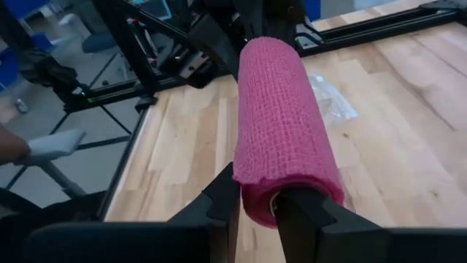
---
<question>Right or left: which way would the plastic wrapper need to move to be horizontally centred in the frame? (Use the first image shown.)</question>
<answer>left</answer>
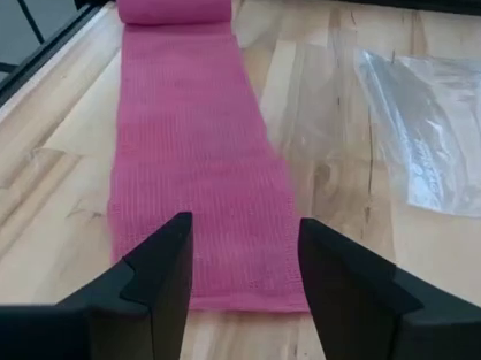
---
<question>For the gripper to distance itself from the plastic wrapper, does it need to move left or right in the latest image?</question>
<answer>left</answer>
